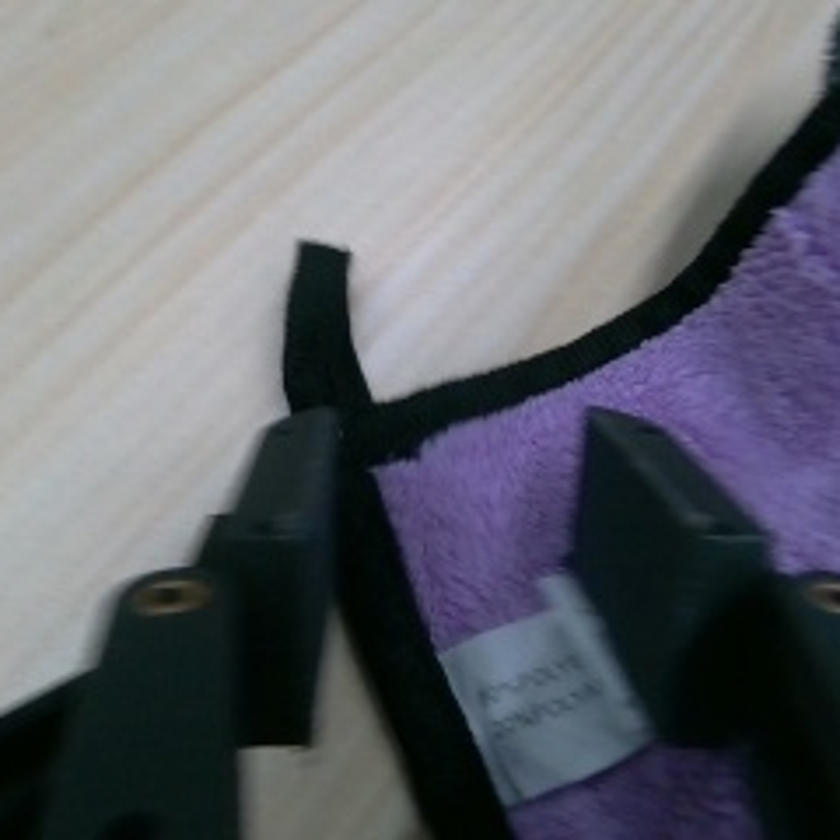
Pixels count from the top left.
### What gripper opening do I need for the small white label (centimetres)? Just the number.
1.7

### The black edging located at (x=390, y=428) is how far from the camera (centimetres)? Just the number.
10.3

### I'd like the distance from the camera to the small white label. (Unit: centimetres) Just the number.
8.3

